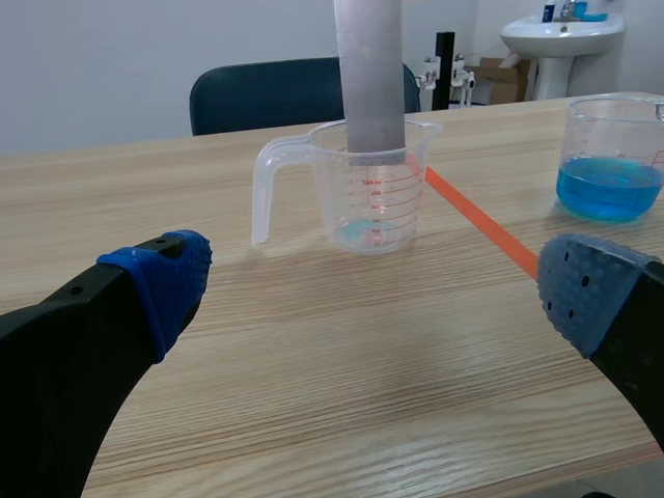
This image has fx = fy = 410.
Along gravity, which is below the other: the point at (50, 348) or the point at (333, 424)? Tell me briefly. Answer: It's the point at (333, 424).
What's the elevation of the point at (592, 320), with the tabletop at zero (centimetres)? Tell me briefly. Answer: It's 11.2 cm up.
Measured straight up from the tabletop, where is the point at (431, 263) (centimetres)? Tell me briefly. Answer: It's 0.0 cm up.
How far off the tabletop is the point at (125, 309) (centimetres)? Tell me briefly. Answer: It's 12.3 cm up.
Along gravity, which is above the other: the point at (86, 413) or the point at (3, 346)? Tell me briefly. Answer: It's the point at (3, 346).
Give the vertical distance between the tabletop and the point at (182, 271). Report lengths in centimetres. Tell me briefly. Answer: It's 12.0 cm up.
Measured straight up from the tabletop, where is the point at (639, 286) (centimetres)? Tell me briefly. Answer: Its height is 12.5 cm.
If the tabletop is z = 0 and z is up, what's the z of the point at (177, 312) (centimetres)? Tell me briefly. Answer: It's 11.1 cm up.
